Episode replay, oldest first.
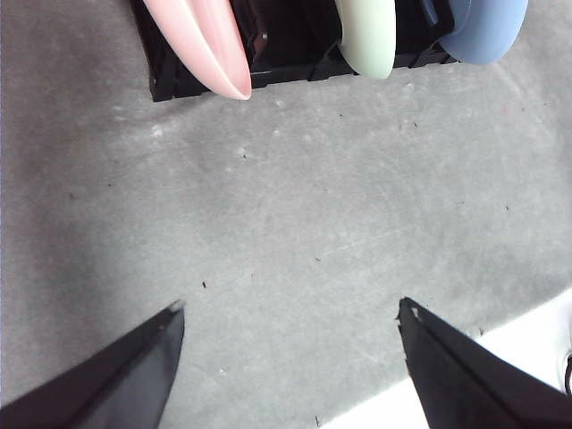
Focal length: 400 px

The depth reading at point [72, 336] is 30cm.
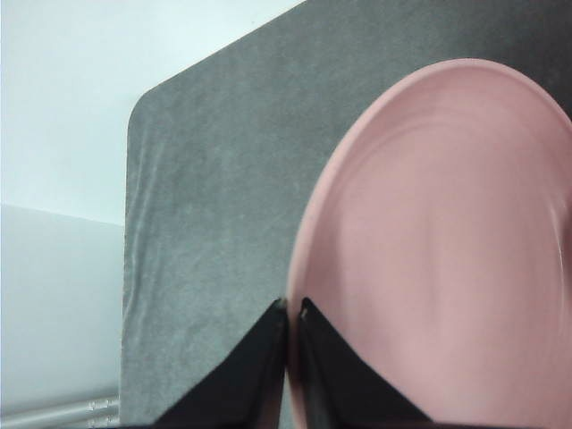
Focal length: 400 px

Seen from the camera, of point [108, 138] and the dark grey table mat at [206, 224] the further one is point [108, 138].
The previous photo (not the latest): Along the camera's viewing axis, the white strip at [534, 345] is 49cm out.
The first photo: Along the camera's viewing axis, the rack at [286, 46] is 40cm out.
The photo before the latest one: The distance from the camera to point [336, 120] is 43cm.
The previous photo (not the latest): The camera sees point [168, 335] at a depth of 11cm.
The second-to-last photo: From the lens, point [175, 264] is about 34cm away.
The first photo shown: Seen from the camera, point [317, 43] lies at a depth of 38cm.
